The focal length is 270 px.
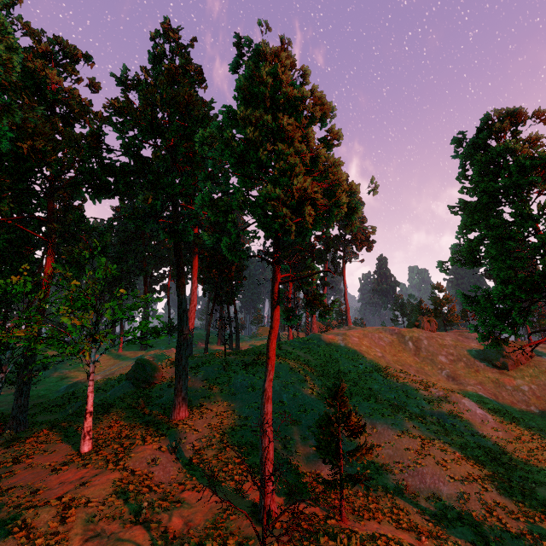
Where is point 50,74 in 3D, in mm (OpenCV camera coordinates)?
(-18812, -16790, 23109)

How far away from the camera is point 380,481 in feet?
58.5

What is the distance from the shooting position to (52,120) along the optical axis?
2200cm

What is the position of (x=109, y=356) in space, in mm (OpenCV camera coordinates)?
(-30446, 15501, 50875)

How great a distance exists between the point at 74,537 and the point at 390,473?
1784 centimetres

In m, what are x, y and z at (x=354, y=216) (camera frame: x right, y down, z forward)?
(4.03, -2.81, 13.51)

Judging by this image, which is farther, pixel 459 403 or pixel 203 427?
pixel 459 403

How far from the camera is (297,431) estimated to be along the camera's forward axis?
65.2 ft

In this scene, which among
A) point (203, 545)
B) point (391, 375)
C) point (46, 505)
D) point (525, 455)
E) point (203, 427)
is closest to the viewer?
point (203, 545)

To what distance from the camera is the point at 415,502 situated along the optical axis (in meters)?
16.6

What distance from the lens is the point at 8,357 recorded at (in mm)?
18266

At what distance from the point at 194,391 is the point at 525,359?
138 ft

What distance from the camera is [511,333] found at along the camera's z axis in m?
12.2

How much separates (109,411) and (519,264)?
29.4 metres

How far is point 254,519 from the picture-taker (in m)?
11.6

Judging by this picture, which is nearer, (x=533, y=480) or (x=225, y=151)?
(x=225, y=151)

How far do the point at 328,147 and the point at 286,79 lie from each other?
367 centimetres

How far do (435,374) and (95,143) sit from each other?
1764 inches

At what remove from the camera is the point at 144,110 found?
2164 cm

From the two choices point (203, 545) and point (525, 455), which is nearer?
point (203, 545)

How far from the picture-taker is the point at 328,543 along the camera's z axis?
993 centimetres

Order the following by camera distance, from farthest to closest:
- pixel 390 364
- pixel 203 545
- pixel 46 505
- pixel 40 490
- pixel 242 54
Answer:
pixel 390 364
pixel 242 54
pixel 40 490
pixel 46 505
pixel 203 545

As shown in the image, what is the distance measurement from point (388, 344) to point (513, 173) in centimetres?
3316
